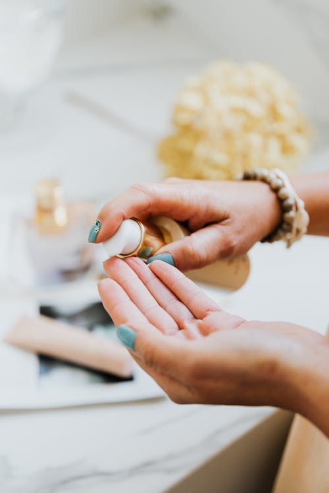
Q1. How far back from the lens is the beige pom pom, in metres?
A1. 0.836 metres

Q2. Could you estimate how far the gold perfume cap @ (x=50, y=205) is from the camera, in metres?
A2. 0.759 metres

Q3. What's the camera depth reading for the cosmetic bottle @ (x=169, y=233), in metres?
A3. 0.612 metres

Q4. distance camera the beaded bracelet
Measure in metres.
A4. 0.642 metres

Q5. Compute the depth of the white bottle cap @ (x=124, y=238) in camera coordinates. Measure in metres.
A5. 0.566 metres

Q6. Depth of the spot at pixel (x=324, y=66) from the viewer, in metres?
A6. 1.007 metres

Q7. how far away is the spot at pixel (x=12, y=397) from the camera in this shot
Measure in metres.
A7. 0.650 metres

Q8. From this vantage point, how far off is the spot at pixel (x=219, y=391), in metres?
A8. 0.498 metres

